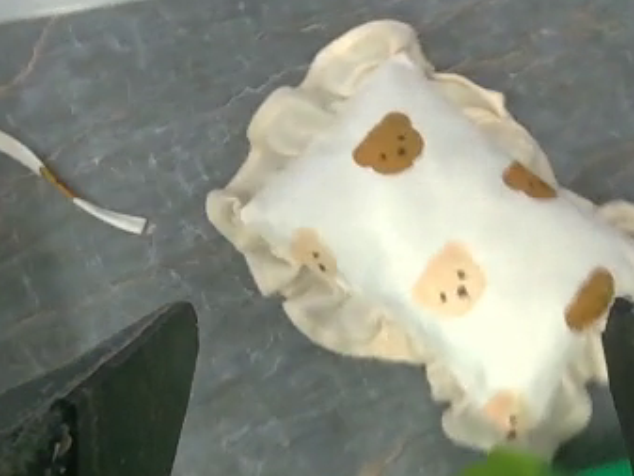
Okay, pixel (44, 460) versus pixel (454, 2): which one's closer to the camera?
Pixel (44, 460), I think.
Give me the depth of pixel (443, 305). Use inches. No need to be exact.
Its depth is about 15in.
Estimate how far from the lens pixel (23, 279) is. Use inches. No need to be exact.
Pixel (23, 279) sits about 19in away.
